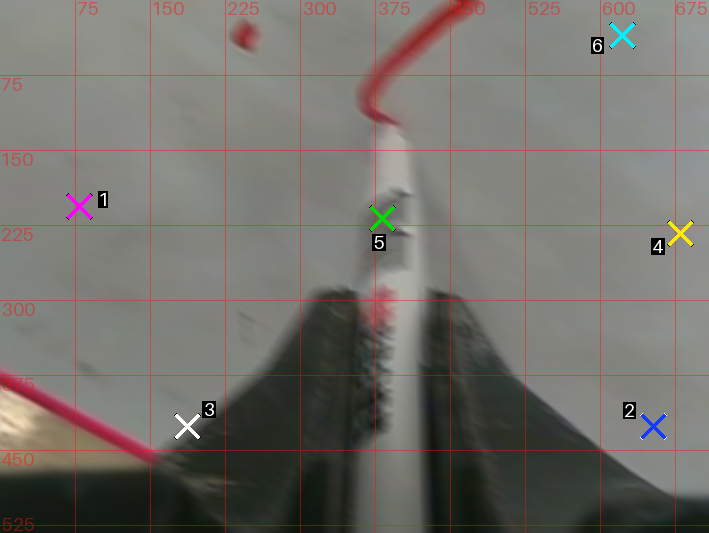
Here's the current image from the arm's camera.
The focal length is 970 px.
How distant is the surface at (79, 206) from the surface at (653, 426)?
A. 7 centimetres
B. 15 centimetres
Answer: B.
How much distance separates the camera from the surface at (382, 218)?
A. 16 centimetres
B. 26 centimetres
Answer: A.
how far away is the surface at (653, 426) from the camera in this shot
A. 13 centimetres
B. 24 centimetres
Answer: B.
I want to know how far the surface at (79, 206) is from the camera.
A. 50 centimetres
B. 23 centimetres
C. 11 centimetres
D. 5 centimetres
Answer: B.
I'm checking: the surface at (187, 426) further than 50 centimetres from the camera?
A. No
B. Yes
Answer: A.
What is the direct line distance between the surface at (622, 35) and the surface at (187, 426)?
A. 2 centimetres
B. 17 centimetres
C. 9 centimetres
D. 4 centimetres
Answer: B.
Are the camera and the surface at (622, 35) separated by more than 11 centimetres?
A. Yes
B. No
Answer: A.
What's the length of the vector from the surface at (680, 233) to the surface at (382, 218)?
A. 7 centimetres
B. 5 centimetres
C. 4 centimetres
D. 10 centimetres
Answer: A.
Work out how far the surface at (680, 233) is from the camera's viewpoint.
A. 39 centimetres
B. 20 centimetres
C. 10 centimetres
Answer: B.
